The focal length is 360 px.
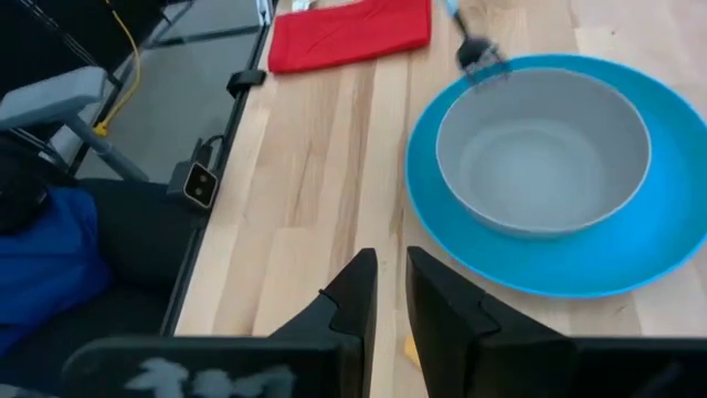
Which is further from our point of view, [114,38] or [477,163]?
[114,38]

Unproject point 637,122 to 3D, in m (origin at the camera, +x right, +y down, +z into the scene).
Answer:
(0.219, -0.061, 0.274)

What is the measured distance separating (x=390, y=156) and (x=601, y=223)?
207 mm

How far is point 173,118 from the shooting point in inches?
72.99

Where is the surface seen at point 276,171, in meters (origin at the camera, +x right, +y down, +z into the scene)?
(-0.094, -0.035, 0.427)

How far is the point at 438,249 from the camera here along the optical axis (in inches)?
13.18

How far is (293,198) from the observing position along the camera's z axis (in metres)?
0.40

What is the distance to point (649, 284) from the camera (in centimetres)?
27.9

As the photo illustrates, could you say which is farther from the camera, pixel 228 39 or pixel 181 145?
pixel 228 39

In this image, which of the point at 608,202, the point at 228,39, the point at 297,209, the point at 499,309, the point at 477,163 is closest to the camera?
the point at 499,309

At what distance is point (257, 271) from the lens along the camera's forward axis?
0.37m

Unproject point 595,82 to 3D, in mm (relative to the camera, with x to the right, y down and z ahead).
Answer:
(202, -100, 297)

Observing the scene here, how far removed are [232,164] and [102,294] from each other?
20.00 inches

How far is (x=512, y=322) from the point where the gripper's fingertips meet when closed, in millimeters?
50

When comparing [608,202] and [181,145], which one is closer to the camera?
[608,202]

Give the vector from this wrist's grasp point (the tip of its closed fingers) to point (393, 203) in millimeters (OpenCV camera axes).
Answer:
(29, -15, 259)

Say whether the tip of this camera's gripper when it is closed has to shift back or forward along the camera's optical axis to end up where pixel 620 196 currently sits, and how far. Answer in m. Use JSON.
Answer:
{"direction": "forward", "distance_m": 0.161}

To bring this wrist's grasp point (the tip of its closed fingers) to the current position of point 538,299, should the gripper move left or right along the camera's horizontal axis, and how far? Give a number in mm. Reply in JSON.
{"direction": "right", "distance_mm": 141}

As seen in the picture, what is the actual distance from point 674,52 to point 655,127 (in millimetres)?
117

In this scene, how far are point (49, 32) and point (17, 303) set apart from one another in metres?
1.86

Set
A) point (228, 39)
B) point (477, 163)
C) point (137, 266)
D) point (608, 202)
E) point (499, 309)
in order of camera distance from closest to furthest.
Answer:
point (499, 309) < point (608, 202) < point (477, 163) < point (137, 266) < point (228, 39)

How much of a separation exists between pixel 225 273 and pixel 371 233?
162 millimetres

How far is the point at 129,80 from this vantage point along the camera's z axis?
215.0 cm

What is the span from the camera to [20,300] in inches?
24.47

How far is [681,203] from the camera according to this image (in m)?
0.28

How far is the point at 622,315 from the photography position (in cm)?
27.4

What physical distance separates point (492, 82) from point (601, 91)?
0.09 m
